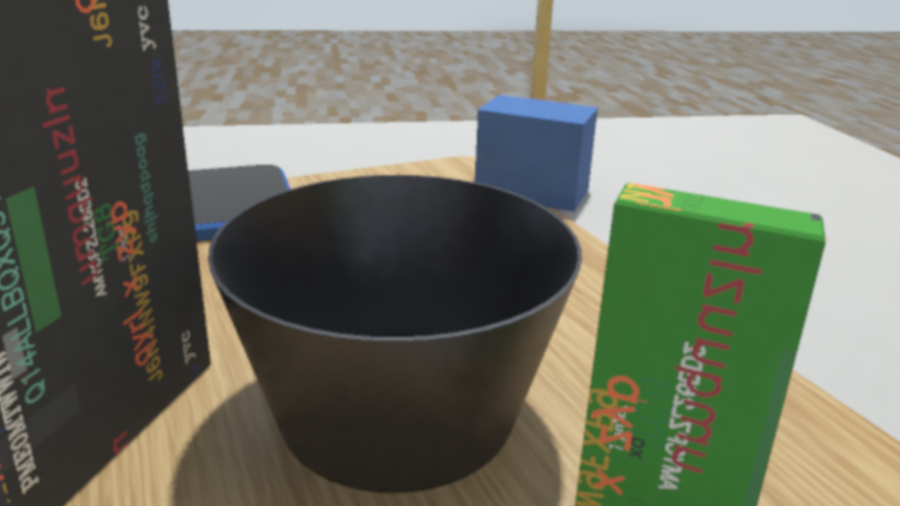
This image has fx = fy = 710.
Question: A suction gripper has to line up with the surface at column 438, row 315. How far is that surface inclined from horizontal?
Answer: around 75 deg

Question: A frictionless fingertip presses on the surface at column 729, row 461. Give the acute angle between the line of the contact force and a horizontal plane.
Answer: around 0 deg

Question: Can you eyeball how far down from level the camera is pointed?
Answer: around 27 deg

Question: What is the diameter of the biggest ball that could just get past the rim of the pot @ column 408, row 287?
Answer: around 3.9 inches

